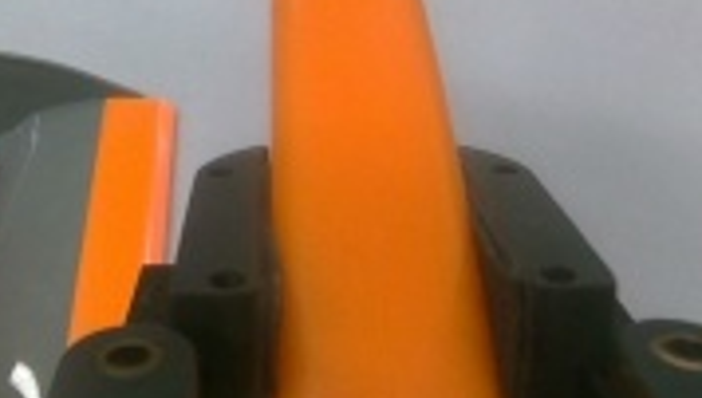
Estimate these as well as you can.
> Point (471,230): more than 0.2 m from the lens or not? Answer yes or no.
no
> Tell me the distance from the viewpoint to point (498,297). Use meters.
approximately 0.086 m
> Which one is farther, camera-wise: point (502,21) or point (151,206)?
point (502,21)
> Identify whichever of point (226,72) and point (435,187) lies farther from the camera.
point (226,72)
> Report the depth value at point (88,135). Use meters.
approximately 0.208 m
